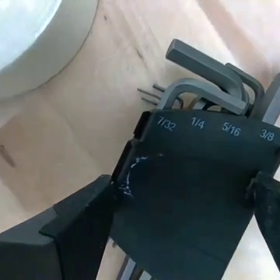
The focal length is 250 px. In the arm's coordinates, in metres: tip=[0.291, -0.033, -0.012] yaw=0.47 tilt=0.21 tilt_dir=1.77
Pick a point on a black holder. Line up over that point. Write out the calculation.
Black holder: at (200, 179)
Spot straight below the gripper: (186, 186)
Offset right in the image ≈ 0.003 m
Offset up in the image ≈ 0.006 m
Image right, in the arm's axes = (cos(yaw), sin(yaw)) = (cos(0.47), sin(0.47)) = (0.892, 0.453)
Image up, in the arm's axes = (-sin(yaw), cos(yaw)) = (-0.453, 0.892)
Move = offset right · image right + offset up · image up = 0.003 · (0.892, 0.453) + 0.006 · (-0.453, 0.892) = (0.000, 0.007) m
Goal = tip + move = (0.291, -0.033) + (0.000, 0.007) = (0.291, -0.026) m
Length of the move = √(0.000² + 0.007²) = 0.007 m
Lined up before moving (within 0.02 m)? 0.007 < 0.02, so yes
